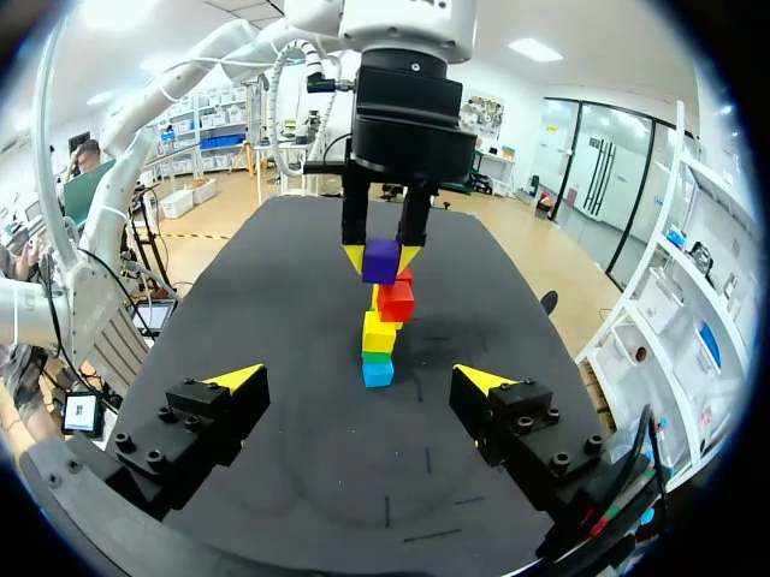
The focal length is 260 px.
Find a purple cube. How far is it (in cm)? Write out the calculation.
Pixel: (383, 251)
Edges: (379, 282), (383, 239)
Size in the image = sqrt((383 - 379)^2 + (282 - 239)^2) = 43 px
Real size ≈ 3.9 cm
Depth = focal length * real size / size in the image = 260 * 3.9 / 43 = 23.6 cm
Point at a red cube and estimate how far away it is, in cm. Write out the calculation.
Pixel: (394, 299)
Edges: (378, 301), (413, 301)
Size in the image = 413 - 378 = 35 px
Real size ≈ 3.3 cm
Depth = focal length * real size / size in the image = 260 * 3.3 / 35 = 24.5 cm
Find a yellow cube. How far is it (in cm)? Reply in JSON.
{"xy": [378, 333], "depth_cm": 24.3}
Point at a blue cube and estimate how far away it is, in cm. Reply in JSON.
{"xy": [378, 373], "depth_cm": 27.0}
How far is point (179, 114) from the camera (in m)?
2.871
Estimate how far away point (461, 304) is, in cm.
42.2
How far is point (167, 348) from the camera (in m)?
0.274
